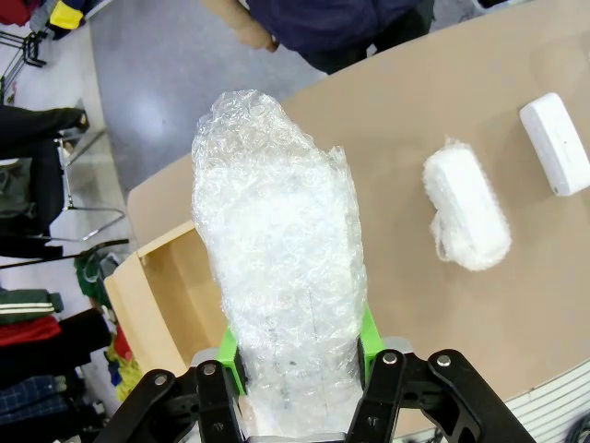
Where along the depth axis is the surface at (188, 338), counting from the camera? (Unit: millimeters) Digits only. 533
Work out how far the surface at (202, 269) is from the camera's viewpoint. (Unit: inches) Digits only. 22.2
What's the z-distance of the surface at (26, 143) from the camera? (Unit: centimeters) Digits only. 143.9
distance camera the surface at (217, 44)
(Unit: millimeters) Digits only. 1503
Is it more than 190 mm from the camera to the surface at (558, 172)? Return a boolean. true
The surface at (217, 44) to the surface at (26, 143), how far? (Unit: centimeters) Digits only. 124.8
